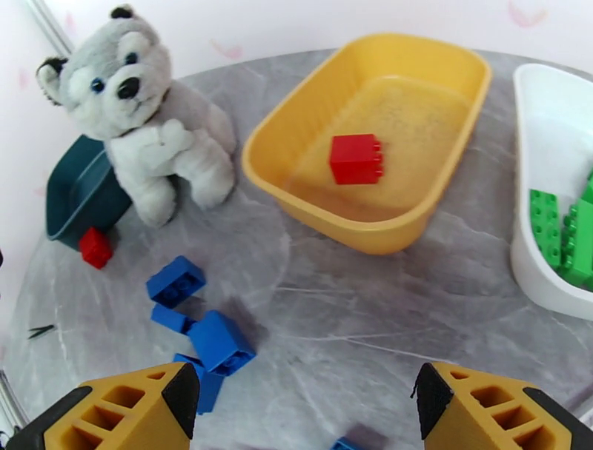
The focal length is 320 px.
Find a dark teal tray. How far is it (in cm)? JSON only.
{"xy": [78, 193], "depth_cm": 45.3}
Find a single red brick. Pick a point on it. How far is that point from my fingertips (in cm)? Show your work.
Where the fingertips would meet: at (311, 381), depth ≈ 9.0 cm
Single red brick: at (356, 158), depth ≈ 25.0 cm
Ahead = object depth - fingertip depth = 25.0 - 9.0 = 16.0 cm
Right of the fingertips ≈ 4.1 cm
Down from the fingertips ≈ -10.5 cm
Straight-line distance = sqrt(ahead^2 + right^2 + down^2) = sqrt(16.0^2 + 4.1^2 + (-10.5)^2) = 19.6 cm
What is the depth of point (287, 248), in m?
0.27
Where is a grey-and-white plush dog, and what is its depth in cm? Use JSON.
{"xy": [144, 112], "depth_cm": 21.2}
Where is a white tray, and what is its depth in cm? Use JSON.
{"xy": [534, 112], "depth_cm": 24.7}
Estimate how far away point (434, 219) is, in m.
0.24
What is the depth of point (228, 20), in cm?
41.1
